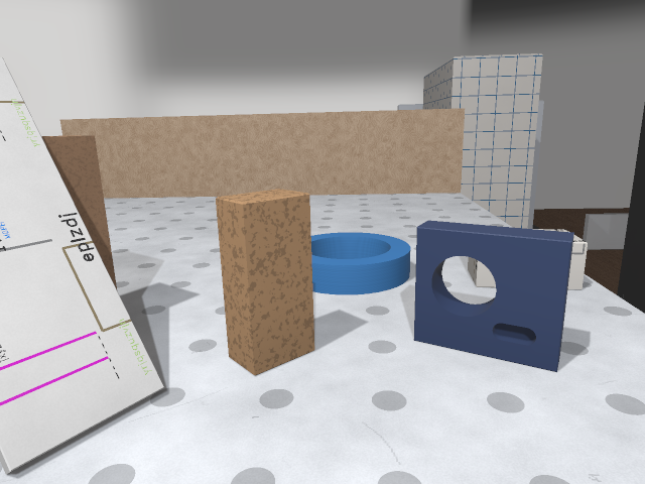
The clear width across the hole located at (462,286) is 3.5 centimeters.
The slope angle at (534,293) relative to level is 90°.
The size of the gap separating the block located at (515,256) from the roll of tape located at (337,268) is 6.9 centimeters.
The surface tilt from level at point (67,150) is 90°.
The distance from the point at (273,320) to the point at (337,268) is 11.5 centimeters.
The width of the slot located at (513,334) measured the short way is 1.0 centimeters.
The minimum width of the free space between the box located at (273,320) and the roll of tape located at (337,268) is 7.6 centimeters.
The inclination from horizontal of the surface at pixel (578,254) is 90°.
